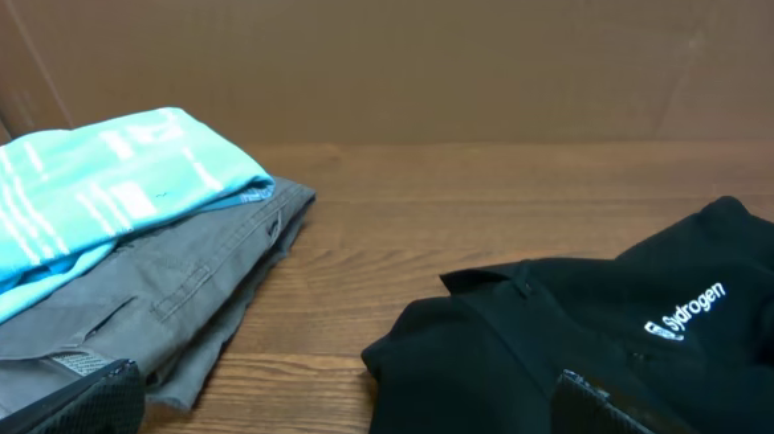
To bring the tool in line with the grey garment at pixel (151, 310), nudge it left.
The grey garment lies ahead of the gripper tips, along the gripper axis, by 0.127 m.
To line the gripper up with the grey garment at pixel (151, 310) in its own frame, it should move 0.112 m left and 0.074 m down.
